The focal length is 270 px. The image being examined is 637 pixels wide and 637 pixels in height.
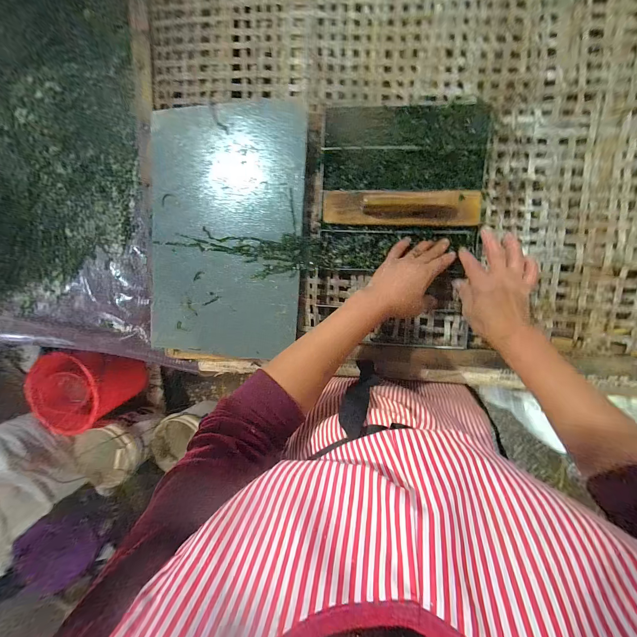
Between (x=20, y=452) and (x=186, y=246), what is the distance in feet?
3.954

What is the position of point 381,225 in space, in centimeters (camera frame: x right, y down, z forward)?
(9.9, -14.6, 42.7)

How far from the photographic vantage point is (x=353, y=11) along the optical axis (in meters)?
0.424

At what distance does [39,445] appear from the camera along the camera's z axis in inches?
46.01

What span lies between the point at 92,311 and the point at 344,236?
581 mm

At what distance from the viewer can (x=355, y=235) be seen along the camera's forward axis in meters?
0.432

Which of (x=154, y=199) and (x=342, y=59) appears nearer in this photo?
(x=342, y=59)

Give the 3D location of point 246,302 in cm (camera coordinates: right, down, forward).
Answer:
(-12.6, -2.8, 47.6)

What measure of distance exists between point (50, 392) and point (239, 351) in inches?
49.69

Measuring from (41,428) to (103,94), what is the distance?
4.537 feet

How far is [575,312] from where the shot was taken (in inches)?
16.51

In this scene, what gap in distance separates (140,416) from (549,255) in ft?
5.387

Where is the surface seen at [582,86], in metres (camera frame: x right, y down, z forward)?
(0.376, -0.330, 0.387)

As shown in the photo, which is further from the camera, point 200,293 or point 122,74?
point 122,74

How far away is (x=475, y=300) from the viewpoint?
15.02 inches

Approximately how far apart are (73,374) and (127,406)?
262 millimetres

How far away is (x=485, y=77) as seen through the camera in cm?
40.8

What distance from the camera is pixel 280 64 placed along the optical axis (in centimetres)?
44.6

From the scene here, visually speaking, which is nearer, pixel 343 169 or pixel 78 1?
pixel 343 169

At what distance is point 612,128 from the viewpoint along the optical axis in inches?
15.30

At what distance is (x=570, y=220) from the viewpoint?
405mm
